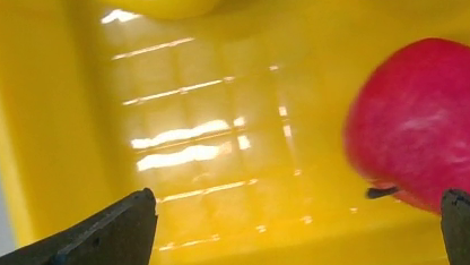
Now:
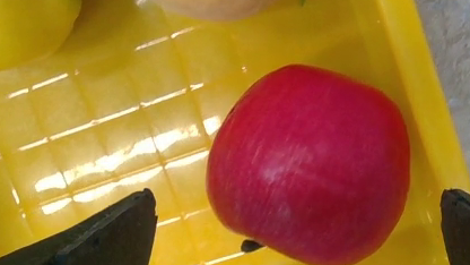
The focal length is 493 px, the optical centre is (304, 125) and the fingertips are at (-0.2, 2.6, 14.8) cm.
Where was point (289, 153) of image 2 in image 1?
[439, 106]
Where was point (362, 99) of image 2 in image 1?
out of view
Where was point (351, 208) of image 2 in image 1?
out of view
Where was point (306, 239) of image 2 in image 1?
[443, 182]
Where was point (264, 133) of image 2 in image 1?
[416, 87]
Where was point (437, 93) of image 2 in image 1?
out of view
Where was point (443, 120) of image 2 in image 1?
out of view
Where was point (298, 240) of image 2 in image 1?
[436, 182]
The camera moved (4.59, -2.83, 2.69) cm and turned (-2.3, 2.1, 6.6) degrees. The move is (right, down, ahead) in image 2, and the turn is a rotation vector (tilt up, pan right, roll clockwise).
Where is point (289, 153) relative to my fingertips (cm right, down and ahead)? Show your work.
Match in image 1: (439, 106)
Lens distortion: small
Without the rotation = (439, 106) rotated by (2.3, -2.1, -6.6) degrees = (416, 72)
Disparity in x = 416 − 289 = 127 px
Pixels from centre = 416 − 304 = 112 px
Depth = (focal length × move right − pixels from centre × move ahead) / disparity = (493 × 4.59 − 112 × 2.69) / 127 = (2262.87 − 301.28) / 127 = 1961.59 / 127 = 15.4 cm
Right of the camera = (x − centre x) × depth / focal length = (289 − 304) × 15.4 / 493 = -0.5 cm
Down from the camera = (y − centre y) × depth / focal length = (153 − 125) × 15.4 / 493 = 0.9 cm
From the fingertips = (right, down, depth) − fingertips = (-0.5, 0.9, 15.4) − (-0.2, 2.6, 14.8) = (-0.3, -1.7, 0.6) cm
If I closed now, would that point be between the fingertips? no
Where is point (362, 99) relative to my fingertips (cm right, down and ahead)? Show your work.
Match in image 1: out of view, so can't triangulate
Depth ≈ 16.4 cm
Right of the camera = (x − centre x) × depth / focal length = (362 − 304) × 16.4 / 493 = 1.9 cm
Down from the camera = (y − centre y) × depth / focal length = (99 − 125) × 16.4 / 493 = -0.9 cm
From the fingertips = (right, down, depth) − fingertips = (1.9, -0.9, 16.4) − (-0.2, 2.6, 14.8) = (2.1, -3.5, 1.6) cm
If I closed now, would that point be between the fingertips? no
